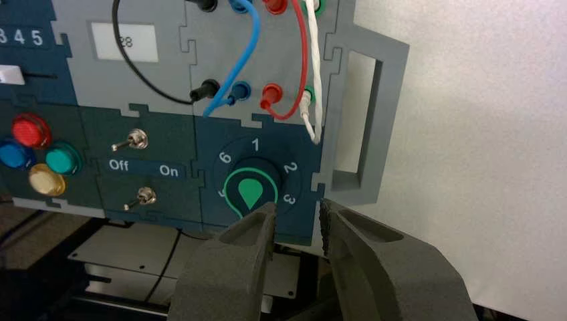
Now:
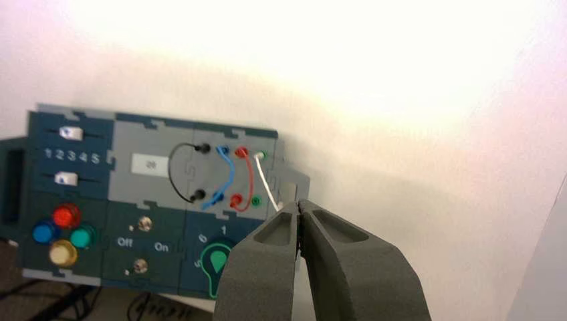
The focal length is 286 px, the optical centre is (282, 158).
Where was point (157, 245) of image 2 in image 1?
[163, 168]
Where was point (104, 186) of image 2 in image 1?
[66, 85]
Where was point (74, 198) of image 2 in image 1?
[33, 105]
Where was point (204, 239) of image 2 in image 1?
[228, 159]
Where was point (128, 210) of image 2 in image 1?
[110, 119]
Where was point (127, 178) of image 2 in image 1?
[94, 69]
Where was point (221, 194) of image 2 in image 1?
[242, 86]
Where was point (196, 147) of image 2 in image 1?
[191, 1]
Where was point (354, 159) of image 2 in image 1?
[474, 13]
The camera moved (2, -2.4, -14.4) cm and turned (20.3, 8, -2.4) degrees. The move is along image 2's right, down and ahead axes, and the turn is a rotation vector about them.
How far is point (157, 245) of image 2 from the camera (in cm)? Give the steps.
In image 1: (163, 168)
Lens distortion: small
Without the rotation = (163, 168) rotated by (-20.3, -8, 2.4) degrees = (98, 274)
Parallax in x = 98 - 157 = -59 px
Pixels from centre = 98 - 282 = -184 px
Depth = (focal length · move right - pixels from centre · move ahead) / parallax = (286 · 2 - (-184) · (-14.4)) / (-59) = (572 - 2649.6) / (-59) = -2077.6 / (-59) = 35.2 cm
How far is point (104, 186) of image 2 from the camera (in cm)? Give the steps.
In image 1: (66, 85)
Lens distortion: small
Without the rotation = (66, 85) rotated by (-20.3, -8, 2.4) degrees = (6, 175)
Parallax in x = 6 - 104 = -98 px
Pixels from centre = 6 - 282 = -276 px
Depth = (focal length · move right - pixels from centre · move ahead) / parallax = (286 · 2 - (-276) · (-14.4)) / (-98) = (572 - 3974.4) / (-98) = -3402.4 / (-98) = 34.7 cm
